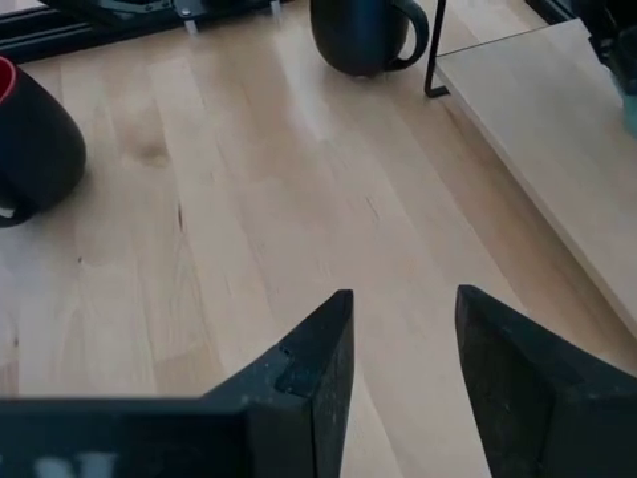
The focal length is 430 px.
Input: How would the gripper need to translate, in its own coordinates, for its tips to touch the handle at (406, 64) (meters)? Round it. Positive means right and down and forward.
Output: (+0.03, -0.07, +0.40)
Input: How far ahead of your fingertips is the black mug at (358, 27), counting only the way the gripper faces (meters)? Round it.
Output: 0.37
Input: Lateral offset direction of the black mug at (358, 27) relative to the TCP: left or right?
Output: left
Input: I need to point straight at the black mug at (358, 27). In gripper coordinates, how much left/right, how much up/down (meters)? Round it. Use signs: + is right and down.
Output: (-0.02, -0.10)
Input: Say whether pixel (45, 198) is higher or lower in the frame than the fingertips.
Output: higher
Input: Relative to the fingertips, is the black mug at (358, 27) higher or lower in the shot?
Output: higher
